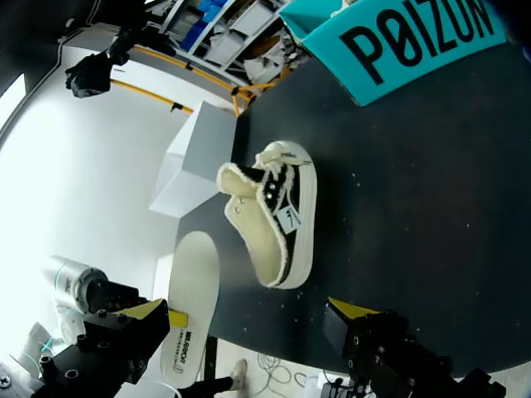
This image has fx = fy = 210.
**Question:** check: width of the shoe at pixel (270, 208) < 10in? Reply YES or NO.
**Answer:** YES

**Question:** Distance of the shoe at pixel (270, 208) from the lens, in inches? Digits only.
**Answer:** 10.7

